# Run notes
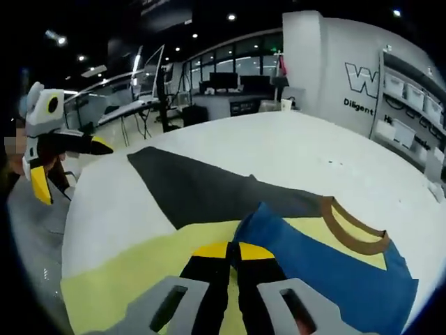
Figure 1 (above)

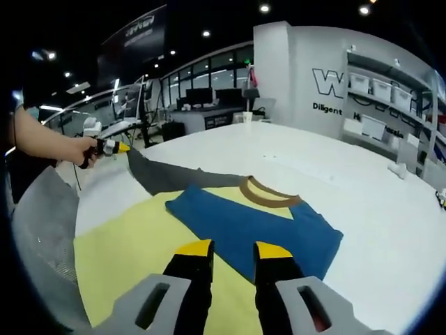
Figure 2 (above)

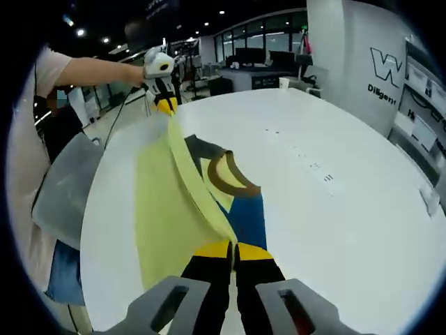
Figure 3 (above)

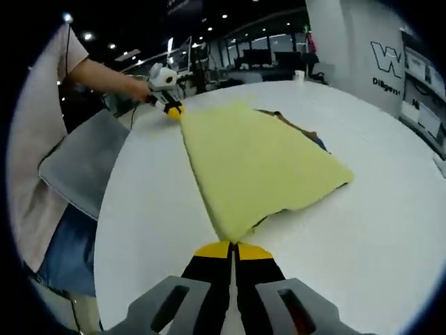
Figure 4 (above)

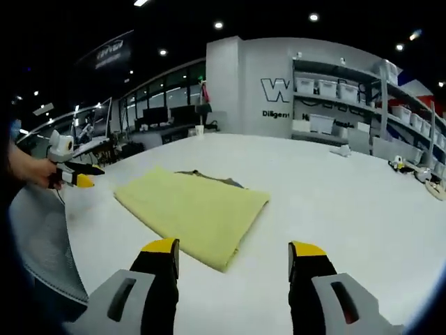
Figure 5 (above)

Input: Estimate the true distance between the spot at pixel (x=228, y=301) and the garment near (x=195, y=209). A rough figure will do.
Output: Looks like 0.2 m.
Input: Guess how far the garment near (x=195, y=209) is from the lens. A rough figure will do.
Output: 0.3 m.
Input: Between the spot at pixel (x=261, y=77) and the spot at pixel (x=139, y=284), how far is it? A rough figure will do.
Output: 3.0 m or so.
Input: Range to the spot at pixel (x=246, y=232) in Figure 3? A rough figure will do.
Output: About 0.2 m.
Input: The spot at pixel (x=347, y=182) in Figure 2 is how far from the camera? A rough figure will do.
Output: The spot at pixel (x=347, y=182) in Figure 2 sits about 0.3 m away.
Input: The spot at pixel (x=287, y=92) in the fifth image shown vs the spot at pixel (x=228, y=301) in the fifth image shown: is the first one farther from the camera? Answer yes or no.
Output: yes
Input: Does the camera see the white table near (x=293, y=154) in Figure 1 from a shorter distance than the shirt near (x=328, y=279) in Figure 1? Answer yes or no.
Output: no
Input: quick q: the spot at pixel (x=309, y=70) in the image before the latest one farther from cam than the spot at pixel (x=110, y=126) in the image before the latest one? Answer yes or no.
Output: yes
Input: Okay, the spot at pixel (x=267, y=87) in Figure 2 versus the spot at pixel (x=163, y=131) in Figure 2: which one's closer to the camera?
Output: The spot at pixel (x=267, y=87) in Figure 2 sits closer.
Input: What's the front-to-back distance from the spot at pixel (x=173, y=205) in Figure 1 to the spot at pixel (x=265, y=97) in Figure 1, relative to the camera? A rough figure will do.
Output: 2.0 m more distance.
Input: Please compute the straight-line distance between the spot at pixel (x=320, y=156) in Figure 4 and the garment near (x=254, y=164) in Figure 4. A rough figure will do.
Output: ~0.1 m
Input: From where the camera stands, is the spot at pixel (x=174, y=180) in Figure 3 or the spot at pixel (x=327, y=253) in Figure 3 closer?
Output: The spot at pixel (x=327, y=253) in Figure 3 is closer to the camera.
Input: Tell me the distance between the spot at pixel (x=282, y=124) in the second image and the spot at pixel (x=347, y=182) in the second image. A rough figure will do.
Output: approx 2.3 m
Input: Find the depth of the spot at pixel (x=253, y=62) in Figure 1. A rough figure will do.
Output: 3.0 m from the camera.
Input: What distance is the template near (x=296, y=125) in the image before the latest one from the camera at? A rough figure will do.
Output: The template near (x=296, y=125) in the image before the latest one sits about 0.3 m away.
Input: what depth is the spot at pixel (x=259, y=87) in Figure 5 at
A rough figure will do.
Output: I'd estimate 2.4 m.
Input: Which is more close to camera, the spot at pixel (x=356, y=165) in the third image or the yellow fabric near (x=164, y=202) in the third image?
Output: The yellow fabric near (x=164, y=202) in the third image is closest.
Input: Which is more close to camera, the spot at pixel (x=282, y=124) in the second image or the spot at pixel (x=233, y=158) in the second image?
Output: The spot at pixel (x=233, y=158) in the second image sits closer.
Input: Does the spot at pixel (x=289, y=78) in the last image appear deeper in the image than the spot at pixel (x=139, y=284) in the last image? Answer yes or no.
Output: yes
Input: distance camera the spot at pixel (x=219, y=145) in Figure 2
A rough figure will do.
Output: Estimated at 0.6 m.
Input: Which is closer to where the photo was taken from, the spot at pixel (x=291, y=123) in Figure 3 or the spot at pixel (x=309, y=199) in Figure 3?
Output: The spot at pixel (x=309, y=199) in Figure 3 is in front.
